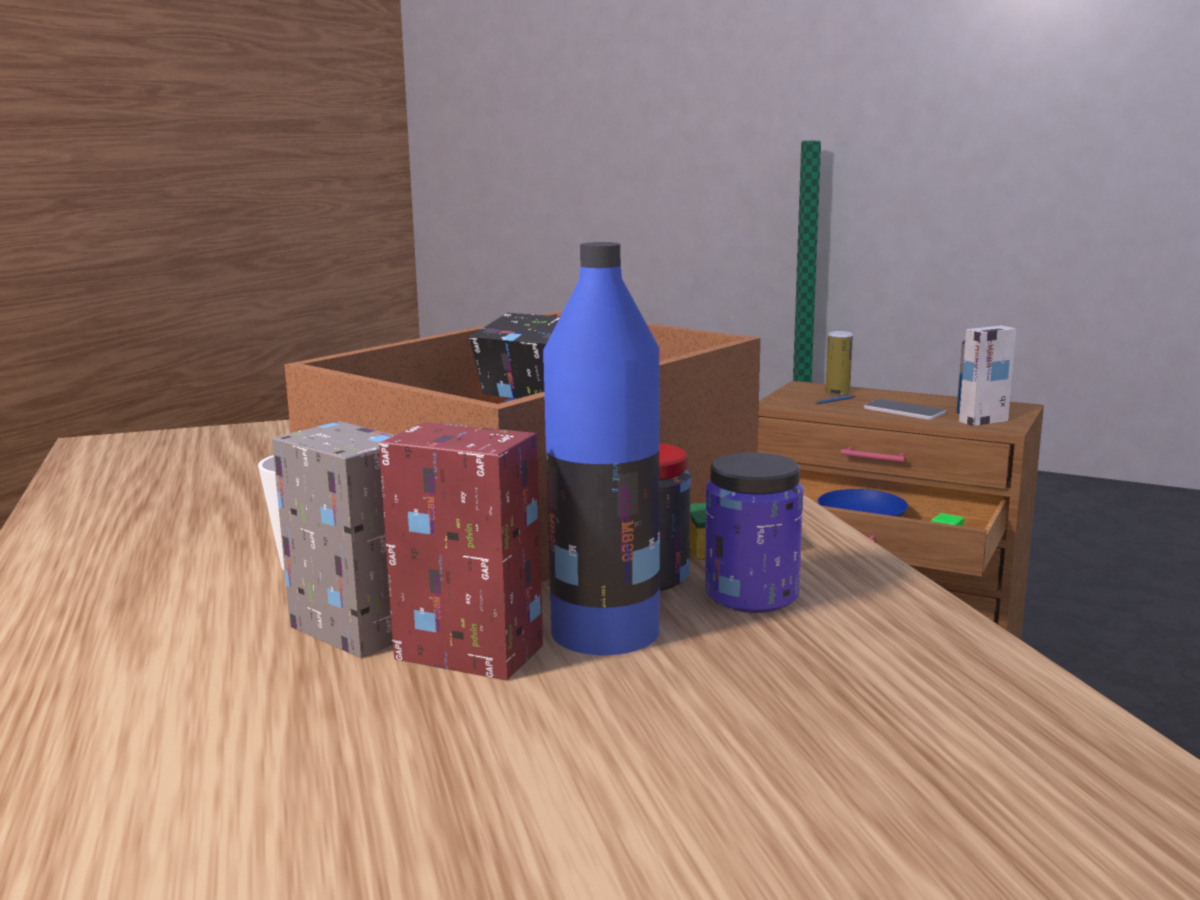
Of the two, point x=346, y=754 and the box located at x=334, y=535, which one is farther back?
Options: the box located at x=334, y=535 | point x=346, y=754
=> the box located at x=334, y=535
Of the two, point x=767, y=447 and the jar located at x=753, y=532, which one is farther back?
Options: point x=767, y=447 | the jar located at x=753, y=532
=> point x=767, y=447
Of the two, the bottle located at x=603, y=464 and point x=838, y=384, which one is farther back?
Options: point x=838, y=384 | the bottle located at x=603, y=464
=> point x=838, y=384
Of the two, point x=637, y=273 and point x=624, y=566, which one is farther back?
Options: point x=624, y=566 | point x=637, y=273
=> point x=637, y=273
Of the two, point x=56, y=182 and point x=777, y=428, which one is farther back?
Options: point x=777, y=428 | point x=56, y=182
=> point x=56, y=182
